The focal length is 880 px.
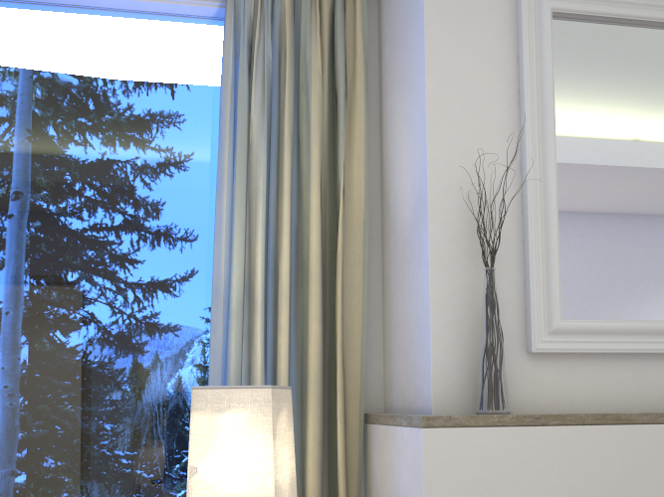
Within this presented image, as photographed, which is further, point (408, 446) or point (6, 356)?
point (6, 356)

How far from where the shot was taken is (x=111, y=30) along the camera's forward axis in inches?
99.4

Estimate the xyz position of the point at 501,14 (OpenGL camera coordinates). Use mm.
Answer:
(425, 586, -2294)

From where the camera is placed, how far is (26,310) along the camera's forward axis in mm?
2338

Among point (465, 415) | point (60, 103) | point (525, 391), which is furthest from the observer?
point (60, 103)

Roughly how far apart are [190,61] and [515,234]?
3.46 feet

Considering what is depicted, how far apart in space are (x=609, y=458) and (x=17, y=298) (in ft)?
5.13

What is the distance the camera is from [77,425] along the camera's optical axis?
7.60 ft

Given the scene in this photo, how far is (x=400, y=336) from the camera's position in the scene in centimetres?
233

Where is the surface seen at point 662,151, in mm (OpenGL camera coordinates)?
(854, 248, -2330)

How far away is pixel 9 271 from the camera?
234 centimetres

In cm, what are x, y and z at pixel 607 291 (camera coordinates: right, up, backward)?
(69, -11, -223)

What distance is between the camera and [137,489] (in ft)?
7.62

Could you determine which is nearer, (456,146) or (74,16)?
(456,146)

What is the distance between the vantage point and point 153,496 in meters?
2.33

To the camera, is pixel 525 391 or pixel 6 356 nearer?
pixel 525 391

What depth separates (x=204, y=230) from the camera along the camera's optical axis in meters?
2.49

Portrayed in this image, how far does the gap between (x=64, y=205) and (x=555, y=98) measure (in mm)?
1326

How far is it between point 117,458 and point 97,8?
4.11ft

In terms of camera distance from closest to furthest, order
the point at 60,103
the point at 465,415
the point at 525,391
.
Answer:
the point at 465,415 < the point at 525,391 < the point at 60,103

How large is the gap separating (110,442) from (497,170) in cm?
124

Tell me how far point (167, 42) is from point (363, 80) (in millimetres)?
568

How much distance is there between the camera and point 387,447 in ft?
7.22
